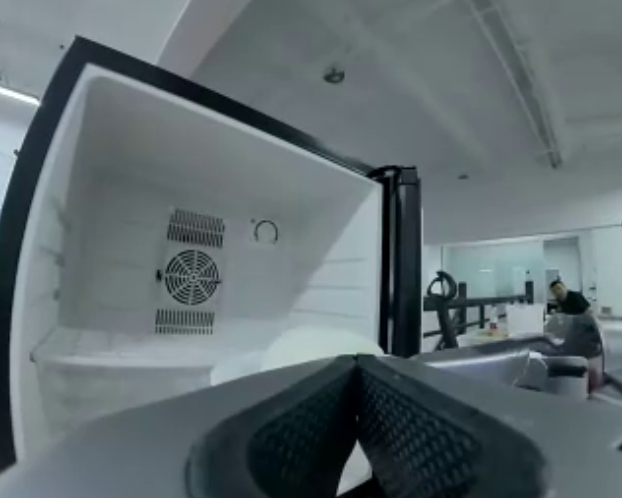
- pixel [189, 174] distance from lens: 37 centimetres
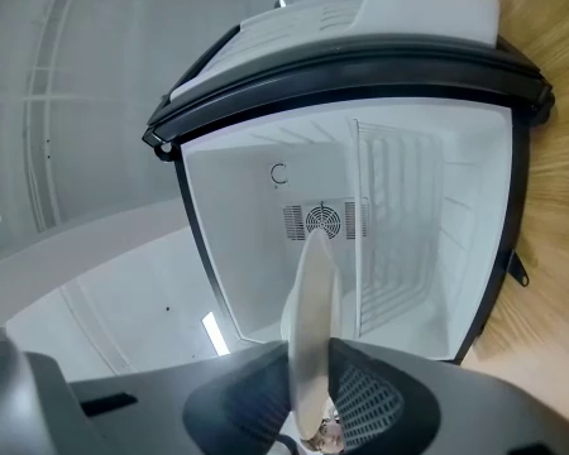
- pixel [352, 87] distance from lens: 15 centimetres
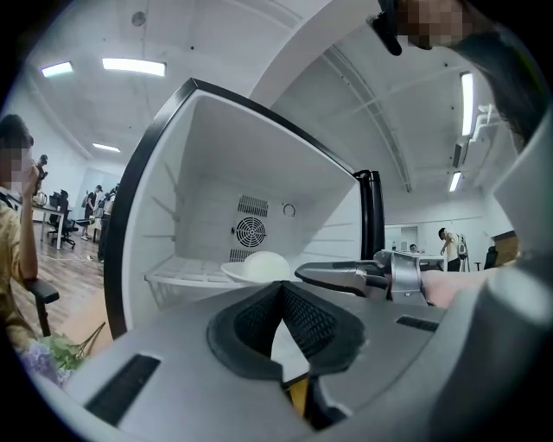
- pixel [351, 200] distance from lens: 29 centimetres
